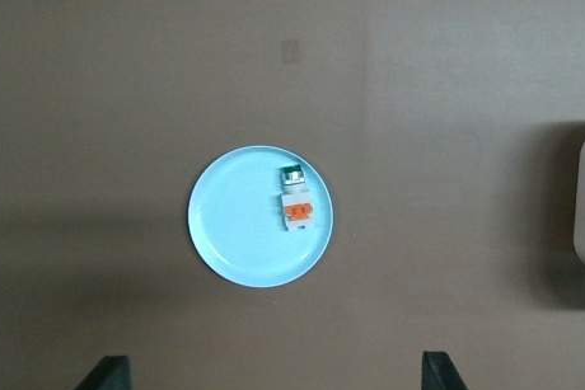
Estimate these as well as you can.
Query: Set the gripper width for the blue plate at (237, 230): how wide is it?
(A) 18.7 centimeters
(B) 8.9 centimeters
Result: A
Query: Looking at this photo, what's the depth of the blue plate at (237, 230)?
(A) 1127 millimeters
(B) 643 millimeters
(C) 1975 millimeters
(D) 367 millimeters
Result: B
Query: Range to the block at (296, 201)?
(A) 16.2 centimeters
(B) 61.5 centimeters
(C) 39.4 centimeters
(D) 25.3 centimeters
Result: B
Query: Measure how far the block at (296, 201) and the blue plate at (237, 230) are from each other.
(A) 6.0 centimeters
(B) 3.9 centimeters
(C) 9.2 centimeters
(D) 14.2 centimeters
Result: C
